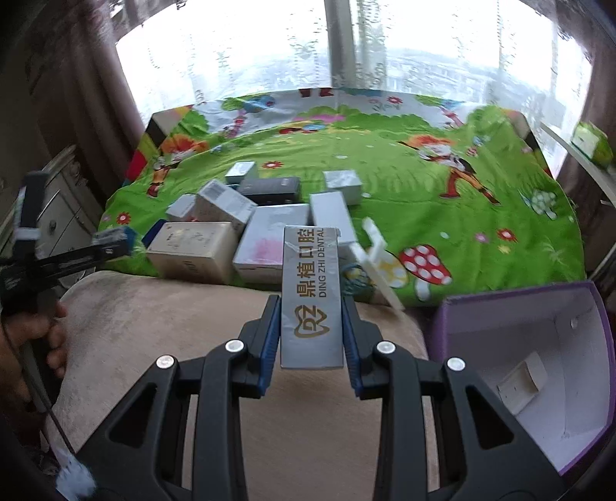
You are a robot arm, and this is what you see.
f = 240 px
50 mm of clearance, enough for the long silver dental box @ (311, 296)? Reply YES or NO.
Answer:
YES
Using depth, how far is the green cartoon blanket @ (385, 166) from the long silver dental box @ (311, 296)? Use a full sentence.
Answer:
The estimated distance from the long silver dental box @ (311, 296) to the green cartoon blanket @ (385, 166) is 332 mm.
